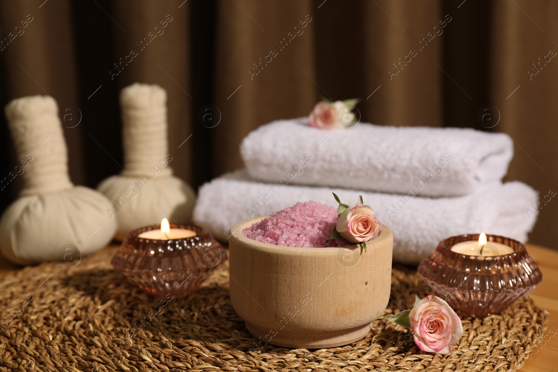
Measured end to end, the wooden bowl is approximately 3.7 inches.
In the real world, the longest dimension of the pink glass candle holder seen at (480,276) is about 3.1 inches.
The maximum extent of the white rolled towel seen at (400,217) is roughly 10.2 inches.
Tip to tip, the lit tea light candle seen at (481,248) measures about 1.6 inches.
